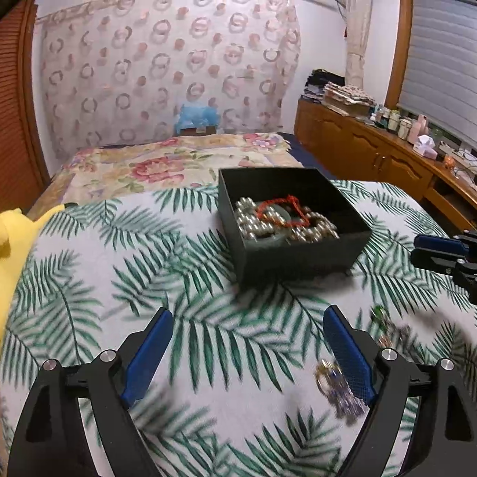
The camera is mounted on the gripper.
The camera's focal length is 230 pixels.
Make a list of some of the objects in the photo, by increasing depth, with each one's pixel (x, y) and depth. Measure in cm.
- black box: [301, 261], 18.9 cm
- red string bracelet: [291, 200], 27.1 cm
- floral blanket: [95, 174], 88.5 cm
- white tissue box: [424, 146], 92.3 cm
- pink bottle: [419, 127], 100.2 cm
- wooden cabinet: [398, 168], 108.6 cm
- blue plastic bag: [189, 116], 165.0 cm

